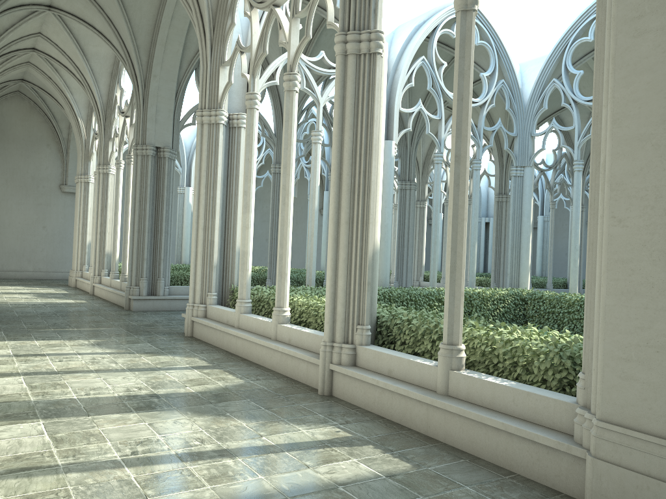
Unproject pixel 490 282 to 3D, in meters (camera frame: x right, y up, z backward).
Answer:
(6.08, -1.27, -22.23)

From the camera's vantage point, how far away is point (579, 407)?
13.0 feet

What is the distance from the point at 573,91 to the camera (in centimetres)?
1392

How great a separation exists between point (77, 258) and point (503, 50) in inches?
627

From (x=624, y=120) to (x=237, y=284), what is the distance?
7876 millimetres

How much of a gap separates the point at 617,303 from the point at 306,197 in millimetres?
28219

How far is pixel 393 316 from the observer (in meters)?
6.65

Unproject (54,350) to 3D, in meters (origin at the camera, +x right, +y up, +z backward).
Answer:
(-4.05, -1.47, -8.38)

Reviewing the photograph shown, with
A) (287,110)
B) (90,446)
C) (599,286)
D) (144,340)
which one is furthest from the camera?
(144,340)

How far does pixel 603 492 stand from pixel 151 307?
482 inches

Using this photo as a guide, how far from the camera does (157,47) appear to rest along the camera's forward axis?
1378 centimetres

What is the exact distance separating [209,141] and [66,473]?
7301 millimetres

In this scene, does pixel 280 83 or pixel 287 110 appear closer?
pixel 287 110

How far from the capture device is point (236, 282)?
34.3 ft

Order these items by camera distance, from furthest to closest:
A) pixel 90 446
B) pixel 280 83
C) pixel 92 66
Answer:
pixel 92 66 → pixel 280 83 → pixel 90 446

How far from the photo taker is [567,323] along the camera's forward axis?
12.6 meters

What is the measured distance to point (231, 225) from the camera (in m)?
10.5

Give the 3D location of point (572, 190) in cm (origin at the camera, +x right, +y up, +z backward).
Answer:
(991, 244, -2391)

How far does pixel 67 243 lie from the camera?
25.0 metres

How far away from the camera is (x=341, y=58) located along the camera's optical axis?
21.2 ft

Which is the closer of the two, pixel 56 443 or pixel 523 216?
pixel 56 443

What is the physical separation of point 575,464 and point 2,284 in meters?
21.2

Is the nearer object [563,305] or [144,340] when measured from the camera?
[144,340]
